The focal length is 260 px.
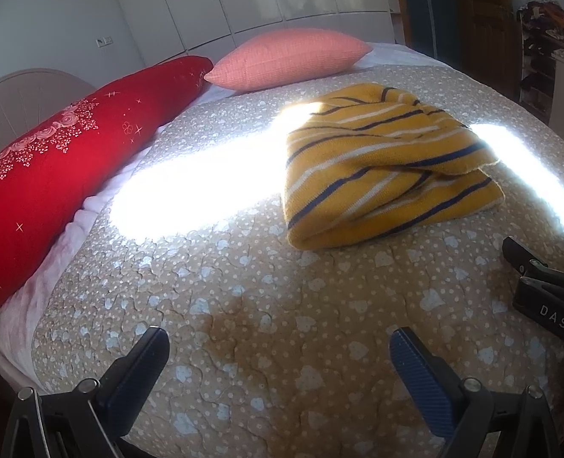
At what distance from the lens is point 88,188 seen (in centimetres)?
44.5

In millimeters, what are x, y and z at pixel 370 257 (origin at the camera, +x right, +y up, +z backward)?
(67, -21, -192)

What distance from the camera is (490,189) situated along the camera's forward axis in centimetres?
18.3

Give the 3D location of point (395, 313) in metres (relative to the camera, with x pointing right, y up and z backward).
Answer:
(0.076, -0.055, -0.156)

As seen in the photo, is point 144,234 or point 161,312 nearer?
point 161,312

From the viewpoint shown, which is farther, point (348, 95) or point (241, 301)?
point (348, 95)

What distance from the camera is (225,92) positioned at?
0.822 metres

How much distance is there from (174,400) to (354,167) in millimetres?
219

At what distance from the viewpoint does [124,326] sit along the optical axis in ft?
0.640

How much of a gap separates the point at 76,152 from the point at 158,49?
82.61 inches

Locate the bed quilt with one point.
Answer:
(265, 307)

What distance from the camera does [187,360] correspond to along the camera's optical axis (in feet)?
0.542

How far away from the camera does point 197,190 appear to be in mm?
337

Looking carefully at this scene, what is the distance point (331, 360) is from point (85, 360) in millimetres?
230

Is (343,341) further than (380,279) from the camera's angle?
No

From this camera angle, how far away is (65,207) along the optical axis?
400 mm

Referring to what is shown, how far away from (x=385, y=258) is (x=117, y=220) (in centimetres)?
36.5

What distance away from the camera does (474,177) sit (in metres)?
0.192
